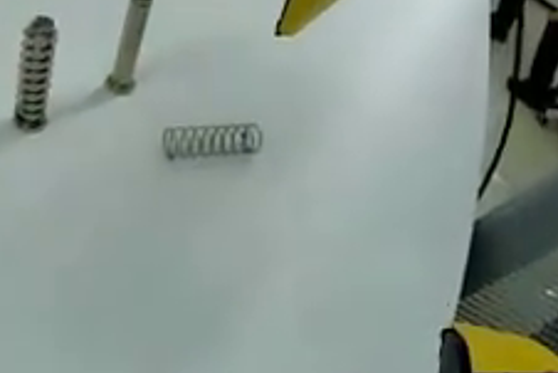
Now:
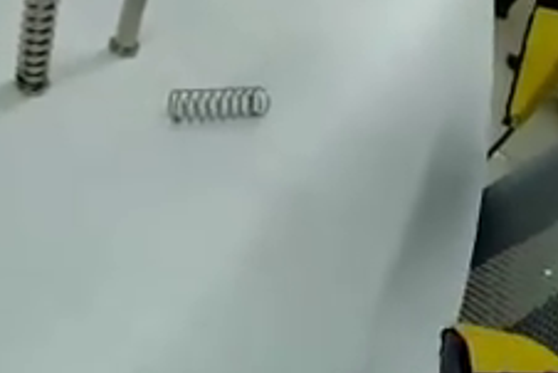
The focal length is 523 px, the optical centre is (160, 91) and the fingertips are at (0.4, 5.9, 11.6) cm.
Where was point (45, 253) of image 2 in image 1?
[42, 288]
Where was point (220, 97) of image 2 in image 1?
[214, 134]
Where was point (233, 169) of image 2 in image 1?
[226, 206]
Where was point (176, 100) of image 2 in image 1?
[170, 137]
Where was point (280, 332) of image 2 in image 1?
[271, 360]
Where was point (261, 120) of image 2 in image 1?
[254, 156]
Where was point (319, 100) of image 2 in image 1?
[311, 135]
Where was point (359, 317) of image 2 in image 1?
[352, 345]
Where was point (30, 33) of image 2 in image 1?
[28, 73]
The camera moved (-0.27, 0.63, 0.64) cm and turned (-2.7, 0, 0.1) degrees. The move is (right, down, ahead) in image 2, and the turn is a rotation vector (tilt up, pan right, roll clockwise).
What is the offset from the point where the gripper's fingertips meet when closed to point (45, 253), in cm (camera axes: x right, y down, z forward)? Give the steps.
In image 1: (42, 288)
Lens distortion: too large to triangulate
Depth ≈ 18.2 cm
Right of the camera ≈ -4.2 cm
Down from the camera ≈ 5.9 cm
From the fingertips = (right, down, depth) − fingertips = (-4.2, 5.9, 18.2) − (0.4, 5.9, 11.6) = (-4.6, 0.0, 6.6) cm
Between the fingers? no
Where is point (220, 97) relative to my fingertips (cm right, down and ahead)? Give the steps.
In image 1: (214, 134)
Lens distortion: small
Corrected for the turn = (214, 134) rotated by (2.7, 0, -0.1) degrees = (214, 109)
Parallax in y = 109 − 97 = 12 px
Pixels from centre = 109 − 91 = 18 px
Depth = (focal length × move down − pixels from centre × move ahead) ÷ parallax = (523 × 0.63 − 18 × 0.64) ÷ 12 = (329.49 − 11.52) ÷ 12 = 317.97 ÷ 12 = 26.5 cm
Right of the camera = (x − centre x) × depth ÷ focal length = (220 − 160) × 26.5 ÷ 523 = 3.0 cm
Down from the camera = (y − centre y) × depth ÷ focal length = (97 − 91) × 26.5 ÷ 523 = 0.3 cm
From the fingertips = (right, down, depth) − fingertips = (3.0, 0.3, 26.5) − (0.4, 5.9, 11.6) = (2.6, -5.6, 14.9) cm
Between the fingers? no
